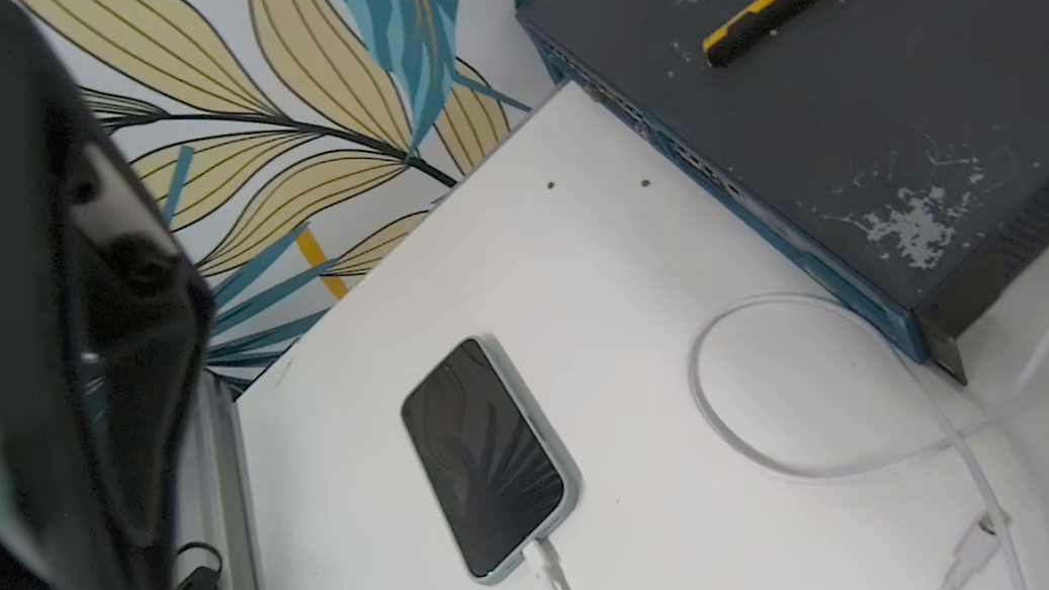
Prompt: What is the distance between the camera and the dark network switch?
Response: 12.3 inches

Prompt: What is the distance between the camera and the black phone?
Response: 15.8 inches

Prompt: Before the grasp: does the black phone fit within a 5.4 inches grip aperture?
Response: Yes

